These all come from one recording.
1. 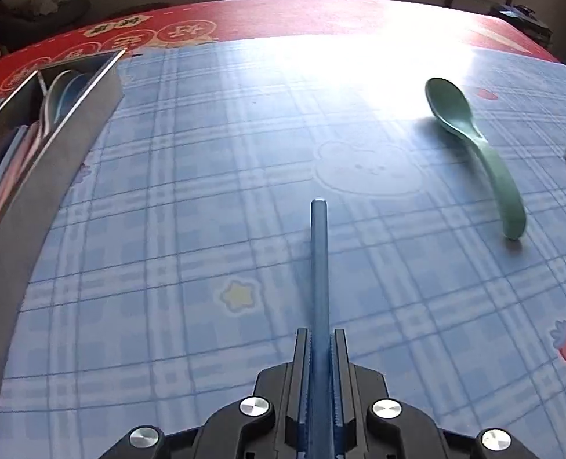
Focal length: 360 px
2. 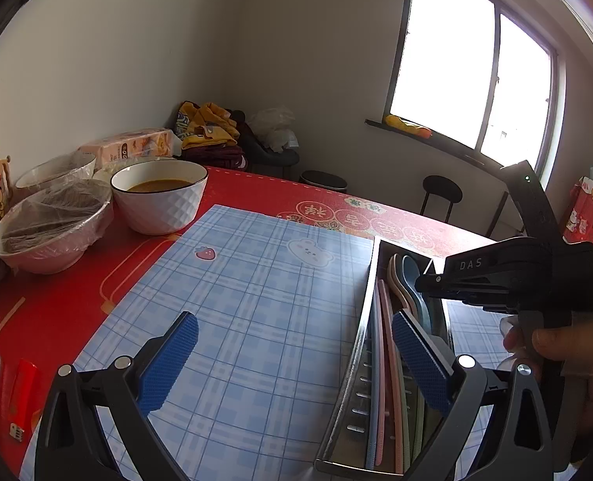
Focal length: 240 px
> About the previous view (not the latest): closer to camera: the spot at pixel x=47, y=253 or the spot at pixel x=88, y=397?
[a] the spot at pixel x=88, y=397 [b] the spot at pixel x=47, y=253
a
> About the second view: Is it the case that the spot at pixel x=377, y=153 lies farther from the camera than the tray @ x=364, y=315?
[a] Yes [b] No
a
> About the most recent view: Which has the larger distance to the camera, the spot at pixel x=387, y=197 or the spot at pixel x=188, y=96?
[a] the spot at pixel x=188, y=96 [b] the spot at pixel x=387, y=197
b
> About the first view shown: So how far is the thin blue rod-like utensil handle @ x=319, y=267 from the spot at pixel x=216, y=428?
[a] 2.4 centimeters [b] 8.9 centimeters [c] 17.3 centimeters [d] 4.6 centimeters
b
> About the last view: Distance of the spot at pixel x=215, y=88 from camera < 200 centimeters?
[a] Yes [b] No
a
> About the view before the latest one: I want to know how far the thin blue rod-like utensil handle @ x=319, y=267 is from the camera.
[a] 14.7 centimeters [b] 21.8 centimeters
a
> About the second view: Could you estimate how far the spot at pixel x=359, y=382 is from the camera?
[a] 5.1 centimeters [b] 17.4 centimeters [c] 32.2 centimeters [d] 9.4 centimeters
b
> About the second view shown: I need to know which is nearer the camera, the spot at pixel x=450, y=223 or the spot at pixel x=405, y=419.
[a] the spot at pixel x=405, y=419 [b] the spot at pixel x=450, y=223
a
